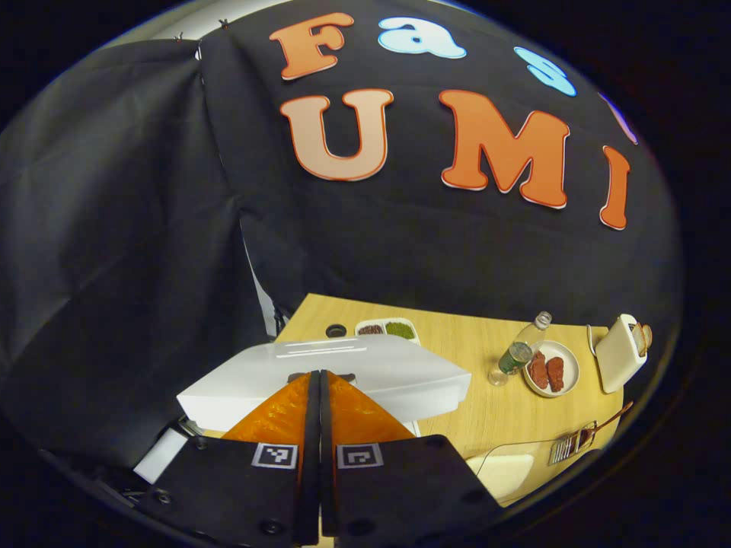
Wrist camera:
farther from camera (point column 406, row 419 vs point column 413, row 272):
Point column 413, row 272.
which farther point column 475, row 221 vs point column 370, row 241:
Point column 370, row 241.
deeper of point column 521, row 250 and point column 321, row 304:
Point column 321, row 304.
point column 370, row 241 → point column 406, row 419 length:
595 mm.
